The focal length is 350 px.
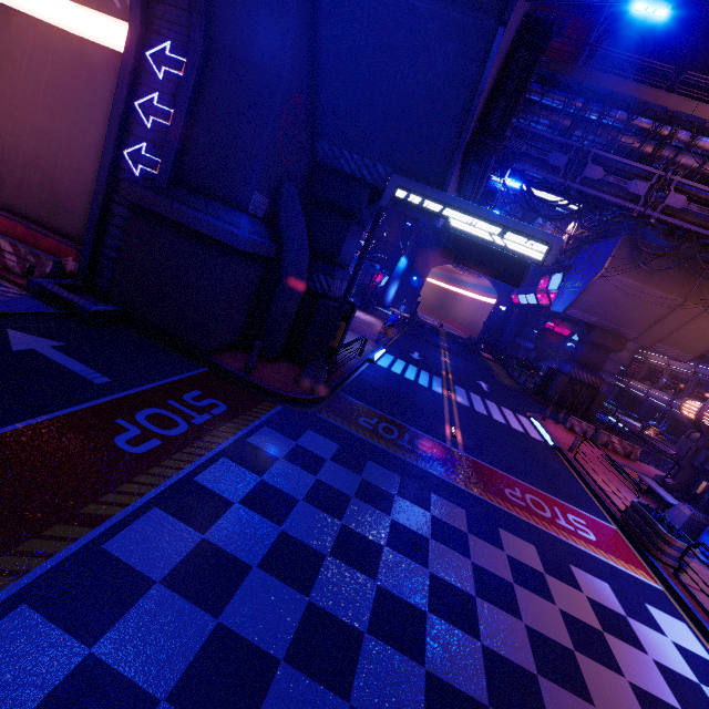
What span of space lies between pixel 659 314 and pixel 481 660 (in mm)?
30490

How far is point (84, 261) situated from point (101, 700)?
12563mm

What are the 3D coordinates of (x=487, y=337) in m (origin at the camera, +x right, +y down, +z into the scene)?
(21.93, -2.82, 58.25)

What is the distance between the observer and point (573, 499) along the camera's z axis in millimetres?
12781

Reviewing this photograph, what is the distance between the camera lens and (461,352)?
4112 cm

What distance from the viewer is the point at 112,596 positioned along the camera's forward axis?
13.7ft

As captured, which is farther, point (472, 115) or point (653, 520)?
point (653, 520)

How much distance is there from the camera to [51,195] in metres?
12.6

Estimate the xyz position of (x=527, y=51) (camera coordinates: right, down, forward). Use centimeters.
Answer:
(508, -887, 1038)

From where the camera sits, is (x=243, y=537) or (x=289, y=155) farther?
(x=289, y=155)

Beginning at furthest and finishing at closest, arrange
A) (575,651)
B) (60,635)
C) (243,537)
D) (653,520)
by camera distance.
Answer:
(653,520), (575,651), (243,537), (60,635)

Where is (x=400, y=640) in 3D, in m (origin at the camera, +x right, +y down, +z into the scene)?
(0.66, 4.11, 5.09)

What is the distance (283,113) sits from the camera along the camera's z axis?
10.3 metres

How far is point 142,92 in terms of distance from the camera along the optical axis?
10750 millimetres

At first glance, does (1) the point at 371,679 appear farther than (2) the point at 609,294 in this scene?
No

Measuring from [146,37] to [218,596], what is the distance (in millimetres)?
14490

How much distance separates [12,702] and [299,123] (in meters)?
13.3

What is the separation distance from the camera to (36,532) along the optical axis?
449 cm

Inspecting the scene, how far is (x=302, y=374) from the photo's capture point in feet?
39.5

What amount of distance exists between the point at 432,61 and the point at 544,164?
17.7 m

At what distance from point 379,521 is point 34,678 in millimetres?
5371

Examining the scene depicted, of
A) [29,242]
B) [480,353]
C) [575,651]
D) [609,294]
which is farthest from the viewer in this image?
[480,353]

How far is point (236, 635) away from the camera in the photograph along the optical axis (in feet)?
14.1
